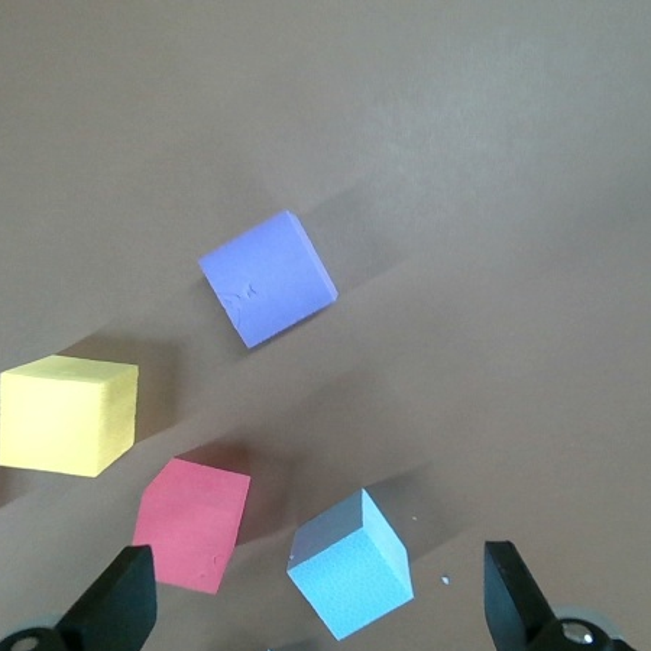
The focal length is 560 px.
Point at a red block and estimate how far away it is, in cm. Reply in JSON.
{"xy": [190, 512], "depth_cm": 35.0}
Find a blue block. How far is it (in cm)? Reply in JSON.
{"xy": [268, 275], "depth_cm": 32.6}
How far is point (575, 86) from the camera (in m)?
0.360
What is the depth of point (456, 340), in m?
0.390
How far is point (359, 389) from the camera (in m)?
0.397
